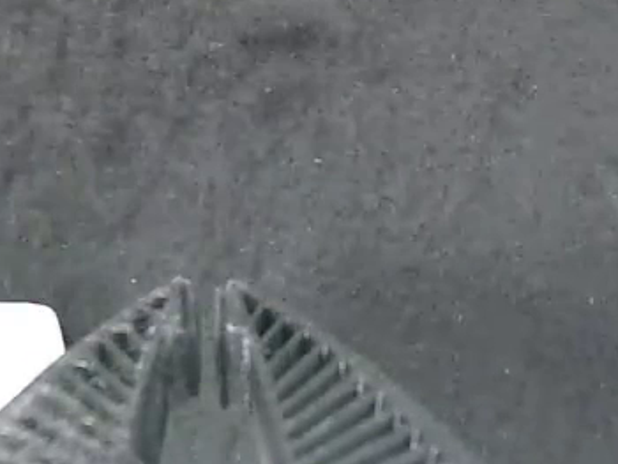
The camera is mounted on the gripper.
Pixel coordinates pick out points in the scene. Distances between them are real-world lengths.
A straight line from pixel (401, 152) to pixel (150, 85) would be 5.4 cm long.
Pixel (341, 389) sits 10.4 cm from the camera.
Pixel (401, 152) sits 16.4 cm from the camera.
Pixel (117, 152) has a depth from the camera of 16.5 cm.
